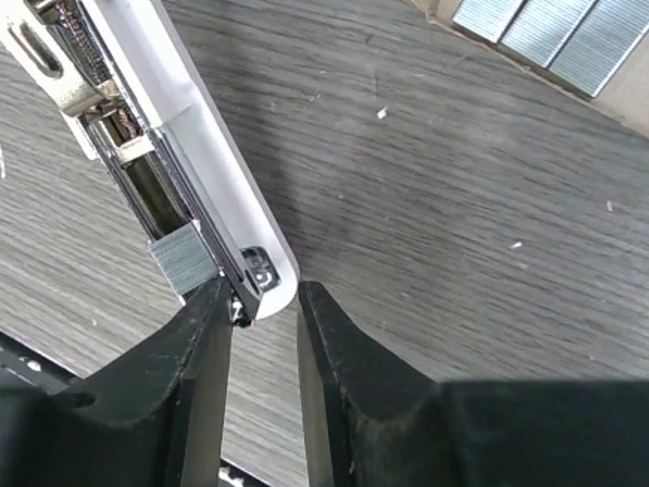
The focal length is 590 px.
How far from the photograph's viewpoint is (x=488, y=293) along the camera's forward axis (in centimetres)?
16.2

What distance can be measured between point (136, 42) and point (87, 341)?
0.415 ft

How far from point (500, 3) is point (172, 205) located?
90mm

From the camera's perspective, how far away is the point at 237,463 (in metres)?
0.201

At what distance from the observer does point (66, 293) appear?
0.210 metres

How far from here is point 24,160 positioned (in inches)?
8.01

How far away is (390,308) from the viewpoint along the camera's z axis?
17.2 centimetres

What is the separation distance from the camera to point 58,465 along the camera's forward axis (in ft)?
0.131

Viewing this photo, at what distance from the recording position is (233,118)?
174 mm

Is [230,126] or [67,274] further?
[67,274]

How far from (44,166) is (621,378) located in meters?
0.192

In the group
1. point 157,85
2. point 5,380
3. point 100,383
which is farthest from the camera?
point 5,380

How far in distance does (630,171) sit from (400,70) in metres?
0.061

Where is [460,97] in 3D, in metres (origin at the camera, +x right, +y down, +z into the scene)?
(0.035, -0.038, 0.153)

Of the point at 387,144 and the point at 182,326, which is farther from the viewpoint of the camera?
the point at 387,144

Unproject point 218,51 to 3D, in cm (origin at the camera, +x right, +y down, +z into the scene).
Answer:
(-3.2, -5.7, 17.1)

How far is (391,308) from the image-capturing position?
6.75 inches

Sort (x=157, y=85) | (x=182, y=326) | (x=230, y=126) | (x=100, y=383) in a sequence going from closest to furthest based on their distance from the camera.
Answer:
(x=100, y=383)
(x=182, y=326)
(x=157, y=85)
(x=230, y=126)

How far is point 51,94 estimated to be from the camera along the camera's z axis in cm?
11.7

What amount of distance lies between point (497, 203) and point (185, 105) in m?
0.083

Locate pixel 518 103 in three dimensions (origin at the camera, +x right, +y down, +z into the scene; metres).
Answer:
(0.048, -0.035, 0.149)

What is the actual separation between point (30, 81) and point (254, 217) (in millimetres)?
108

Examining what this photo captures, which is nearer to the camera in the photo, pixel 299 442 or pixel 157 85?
pixel 157 85
